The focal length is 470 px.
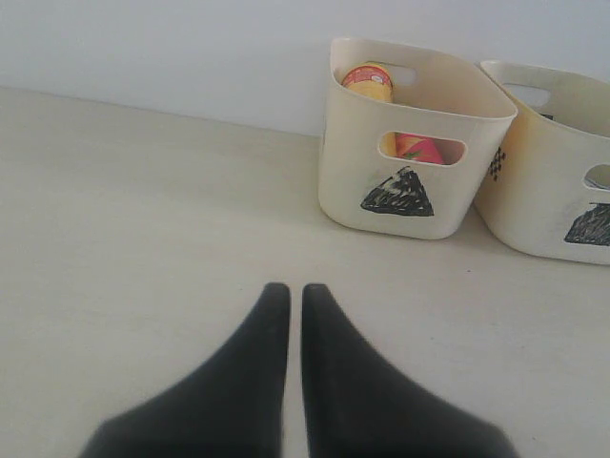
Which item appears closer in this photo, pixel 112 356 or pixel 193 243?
pixel 112 356

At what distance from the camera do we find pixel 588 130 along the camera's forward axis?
58.9cm

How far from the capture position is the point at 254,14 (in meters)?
0.596

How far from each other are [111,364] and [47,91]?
493 millimetres

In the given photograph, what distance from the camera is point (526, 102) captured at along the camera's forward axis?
646 mm

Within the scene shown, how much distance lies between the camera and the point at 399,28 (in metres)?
0.601

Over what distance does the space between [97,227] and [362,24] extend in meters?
0.400

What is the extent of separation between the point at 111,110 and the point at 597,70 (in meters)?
0.658

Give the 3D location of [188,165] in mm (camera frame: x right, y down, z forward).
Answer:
(-137, -50, 561)

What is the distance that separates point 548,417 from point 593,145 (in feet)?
0.752

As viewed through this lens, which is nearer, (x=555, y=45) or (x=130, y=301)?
(x=130, y=301)

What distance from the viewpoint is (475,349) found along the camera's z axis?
372mm

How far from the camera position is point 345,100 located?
1.375 feet

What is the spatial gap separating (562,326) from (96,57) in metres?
0.626

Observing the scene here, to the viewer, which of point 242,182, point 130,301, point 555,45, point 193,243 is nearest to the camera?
point 130,301

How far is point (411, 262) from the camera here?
0.457 meters

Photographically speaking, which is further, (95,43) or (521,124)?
(95,43)

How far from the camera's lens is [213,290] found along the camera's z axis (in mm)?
388

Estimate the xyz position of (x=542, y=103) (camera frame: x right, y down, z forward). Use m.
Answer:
(0.327, -0.142, 0.645)

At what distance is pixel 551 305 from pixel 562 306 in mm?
11

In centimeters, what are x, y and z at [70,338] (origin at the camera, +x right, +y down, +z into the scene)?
(-16.2, 9.1, 33.0)

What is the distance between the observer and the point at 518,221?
482 millimetres

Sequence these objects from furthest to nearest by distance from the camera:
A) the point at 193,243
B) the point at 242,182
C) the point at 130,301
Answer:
the point at 242,182
the point at 193,243
the point at 130,301
